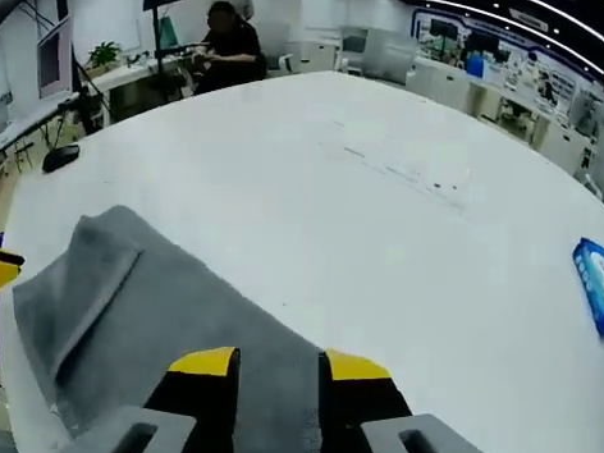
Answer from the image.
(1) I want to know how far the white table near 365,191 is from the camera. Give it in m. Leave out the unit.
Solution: 0.345
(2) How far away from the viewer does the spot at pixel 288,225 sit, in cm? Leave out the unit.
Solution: 29.2
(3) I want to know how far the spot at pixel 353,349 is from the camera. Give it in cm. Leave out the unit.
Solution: 19.2
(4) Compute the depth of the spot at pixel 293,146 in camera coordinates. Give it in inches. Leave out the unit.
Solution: 17.0
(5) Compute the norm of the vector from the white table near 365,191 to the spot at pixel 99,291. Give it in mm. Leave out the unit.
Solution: 327
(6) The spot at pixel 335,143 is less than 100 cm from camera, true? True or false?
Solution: True
